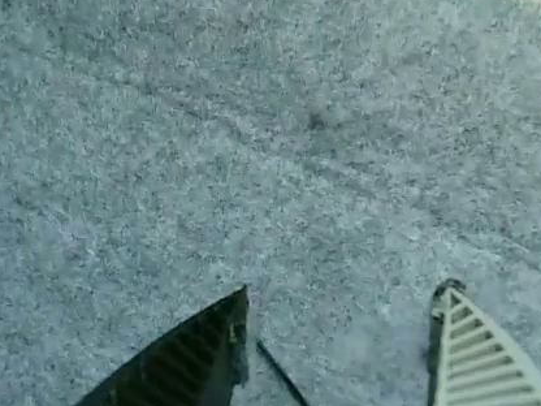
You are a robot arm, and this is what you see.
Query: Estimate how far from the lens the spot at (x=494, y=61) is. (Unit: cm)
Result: Somewhere near 15.5 centimetres.
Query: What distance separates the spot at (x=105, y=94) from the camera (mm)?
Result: It's about 178 millimetres away.
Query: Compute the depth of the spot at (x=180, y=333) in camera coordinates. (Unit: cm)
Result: 11.8 centimetres from the camera.
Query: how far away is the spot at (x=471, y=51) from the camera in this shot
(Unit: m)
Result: 0.156 metres.
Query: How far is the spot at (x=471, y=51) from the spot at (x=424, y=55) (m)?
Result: They're about 0.012 metres apart.
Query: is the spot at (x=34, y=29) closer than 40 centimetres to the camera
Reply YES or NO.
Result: YES
